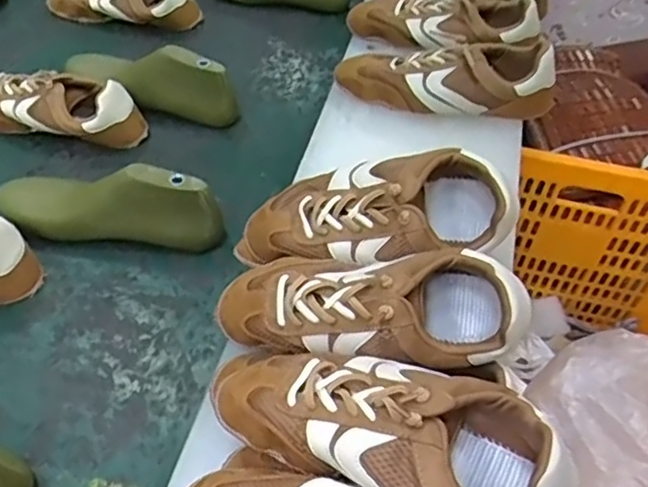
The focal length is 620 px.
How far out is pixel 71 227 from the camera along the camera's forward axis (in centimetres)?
65.9

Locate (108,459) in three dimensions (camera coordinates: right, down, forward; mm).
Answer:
(-182, 182, 520)

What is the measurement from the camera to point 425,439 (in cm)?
35.6

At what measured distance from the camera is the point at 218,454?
0.471 meters

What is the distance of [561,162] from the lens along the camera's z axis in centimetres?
88.4

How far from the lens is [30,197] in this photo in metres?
0.650

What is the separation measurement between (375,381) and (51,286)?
1.300 feet

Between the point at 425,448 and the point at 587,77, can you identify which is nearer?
the point at 425,448

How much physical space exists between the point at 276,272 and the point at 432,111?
14.30 inches

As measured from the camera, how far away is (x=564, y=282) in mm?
1071

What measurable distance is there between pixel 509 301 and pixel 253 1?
80.0 centimetres

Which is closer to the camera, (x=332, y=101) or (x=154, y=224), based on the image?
(x=154, y=224)

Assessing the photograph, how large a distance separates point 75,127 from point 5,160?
0.341 ft

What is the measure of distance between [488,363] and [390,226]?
13.0cm

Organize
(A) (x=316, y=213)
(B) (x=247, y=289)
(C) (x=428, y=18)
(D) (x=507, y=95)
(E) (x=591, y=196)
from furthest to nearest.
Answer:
(E) (x=591, y=196), (C) (x=428, y=18), (D) (x=507, y=95), (A) (x=316, y=213), (B) (x=247, y=289)

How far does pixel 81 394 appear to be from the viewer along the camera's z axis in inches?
21.93

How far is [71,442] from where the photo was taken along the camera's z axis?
0.530 m

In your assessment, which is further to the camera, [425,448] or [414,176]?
[414,176]

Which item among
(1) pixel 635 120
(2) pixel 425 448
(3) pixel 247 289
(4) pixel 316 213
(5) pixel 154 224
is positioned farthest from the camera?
(1) pixel 635 120

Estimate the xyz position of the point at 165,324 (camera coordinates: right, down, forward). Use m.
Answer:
(-0.157, 0.080, 0.611)

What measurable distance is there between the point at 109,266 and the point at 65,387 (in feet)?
0.468

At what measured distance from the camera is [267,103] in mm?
833

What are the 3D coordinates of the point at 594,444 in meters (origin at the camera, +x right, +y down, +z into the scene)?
(0.319, 0.236, 0.728)
